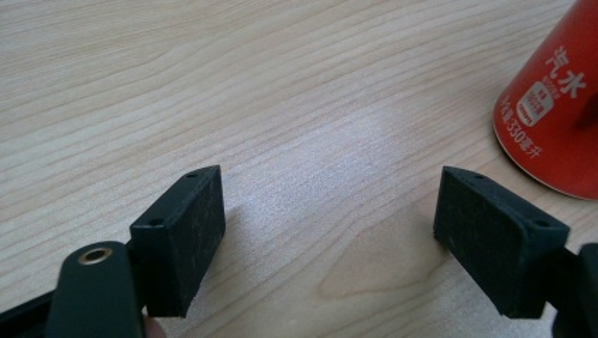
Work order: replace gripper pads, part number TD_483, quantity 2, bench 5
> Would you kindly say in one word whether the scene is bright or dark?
Bright
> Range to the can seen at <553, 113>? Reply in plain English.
The depth of the can seen at <553, 113> is 146 mm.
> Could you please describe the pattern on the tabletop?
Light wood grain
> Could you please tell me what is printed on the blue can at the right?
The can at the right is actually red, with white Chinese characters and 330 printed on it.
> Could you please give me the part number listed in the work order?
TD_483
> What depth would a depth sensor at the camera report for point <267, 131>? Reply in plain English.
From the viewpoint of this photo, point <267, 131> is 176 mm away.
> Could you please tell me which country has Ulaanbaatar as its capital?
Mongolia
